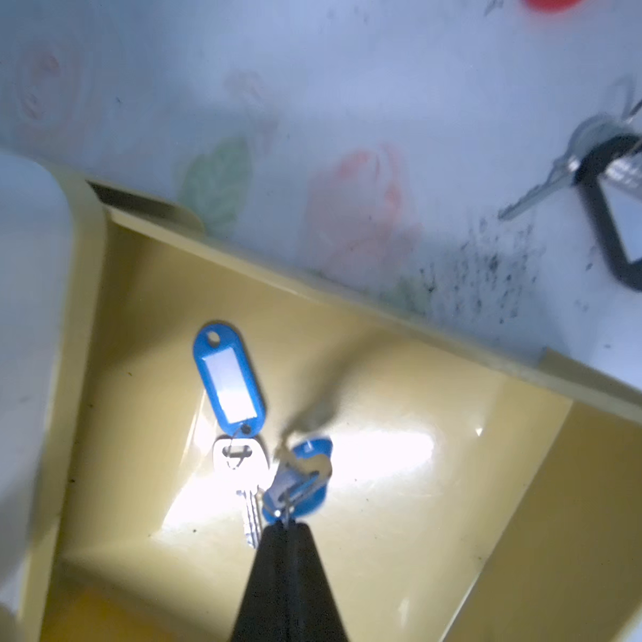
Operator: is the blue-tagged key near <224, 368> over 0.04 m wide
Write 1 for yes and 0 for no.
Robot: 0
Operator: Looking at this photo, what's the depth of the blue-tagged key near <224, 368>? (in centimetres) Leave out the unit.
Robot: 15.4
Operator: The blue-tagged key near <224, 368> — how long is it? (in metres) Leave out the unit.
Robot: 0.049
